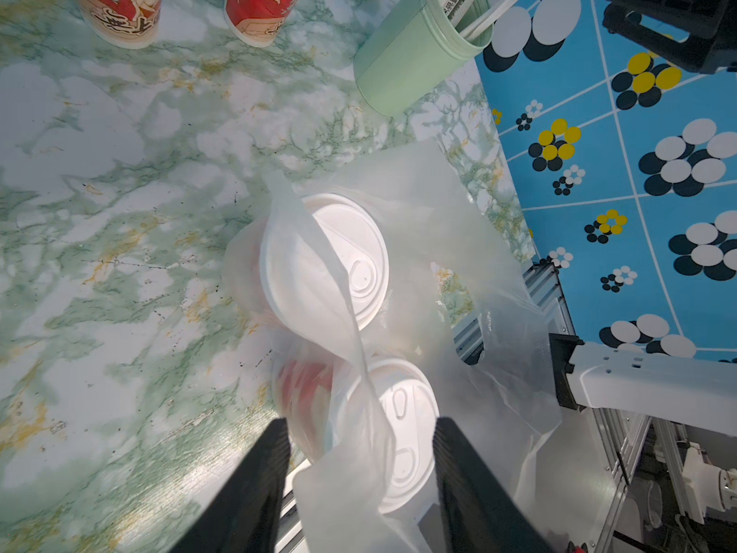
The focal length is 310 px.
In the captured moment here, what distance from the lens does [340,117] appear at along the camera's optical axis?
41.7 centimetres

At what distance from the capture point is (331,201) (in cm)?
20.2

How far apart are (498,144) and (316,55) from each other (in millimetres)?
416

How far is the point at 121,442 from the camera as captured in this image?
0.856 ft

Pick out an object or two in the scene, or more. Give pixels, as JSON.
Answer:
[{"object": "clear bag", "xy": [425, 191]}]

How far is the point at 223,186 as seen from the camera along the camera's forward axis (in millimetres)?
320

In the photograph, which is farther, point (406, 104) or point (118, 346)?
point (406, 104)

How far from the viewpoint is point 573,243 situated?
0.68m

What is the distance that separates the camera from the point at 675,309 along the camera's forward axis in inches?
23.70

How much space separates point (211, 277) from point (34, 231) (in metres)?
0.14

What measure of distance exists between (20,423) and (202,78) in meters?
0.33

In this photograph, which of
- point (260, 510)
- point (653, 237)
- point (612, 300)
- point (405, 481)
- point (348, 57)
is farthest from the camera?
point (612, 300)

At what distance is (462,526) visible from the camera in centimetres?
7.8

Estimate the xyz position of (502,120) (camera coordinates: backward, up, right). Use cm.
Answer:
(-67.8, 32.2, 29.2)

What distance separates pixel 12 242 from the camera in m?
0.23

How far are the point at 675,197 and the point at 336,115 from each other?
1.904ft

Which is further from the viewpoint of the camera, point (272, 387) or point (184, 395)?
point (272, 387)

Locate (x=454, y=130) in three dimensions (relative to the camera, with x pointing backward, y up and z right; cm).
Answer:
(-56.4, 25.2, 15.6)
